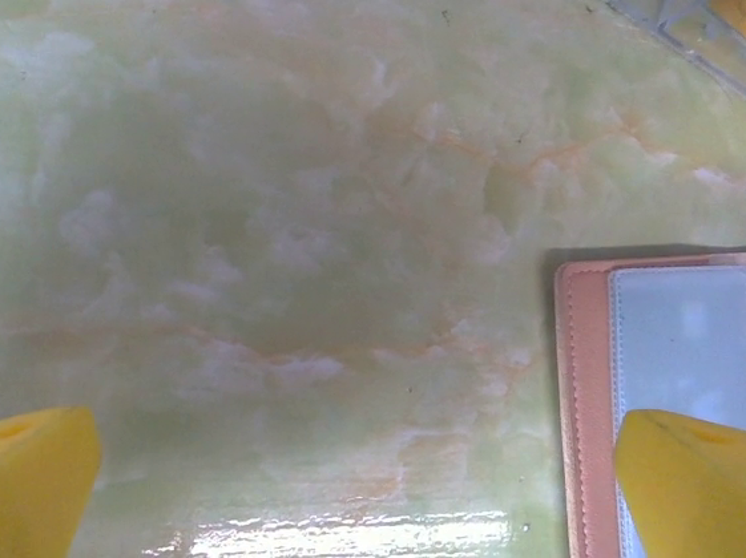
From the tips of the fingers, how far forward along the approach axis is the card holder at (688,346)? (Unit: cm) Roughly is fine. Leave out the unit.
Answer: 6
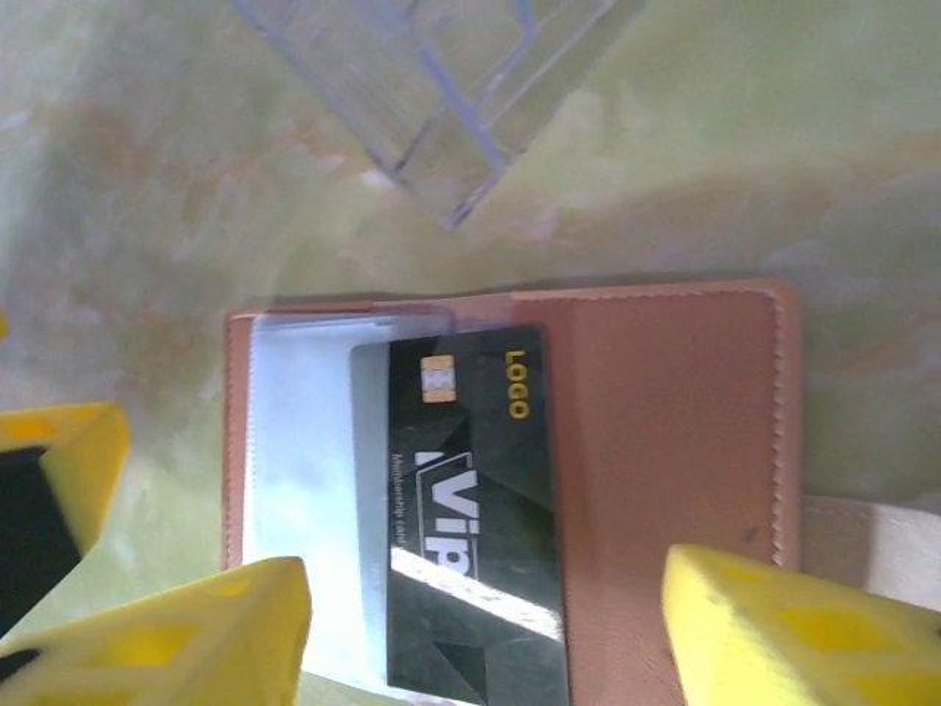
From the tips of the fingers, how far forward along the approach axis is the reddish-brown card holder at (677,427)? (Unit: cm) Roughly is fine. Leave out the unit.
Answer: 4
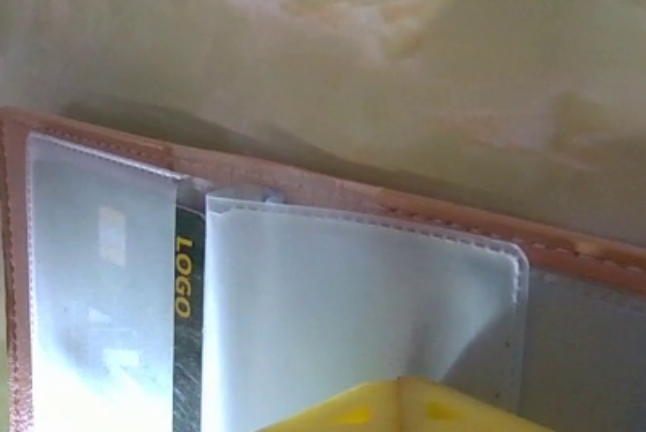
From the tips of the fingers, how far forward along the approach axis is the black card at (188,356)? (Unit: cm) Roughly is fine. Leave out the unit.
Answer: 2
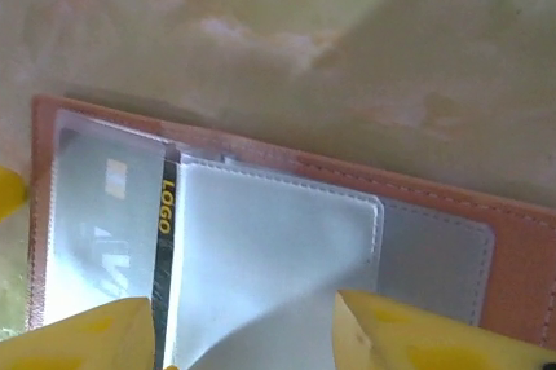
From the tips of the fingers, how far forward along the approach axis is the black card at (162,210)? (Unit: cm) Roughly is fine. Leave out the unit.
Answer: 5
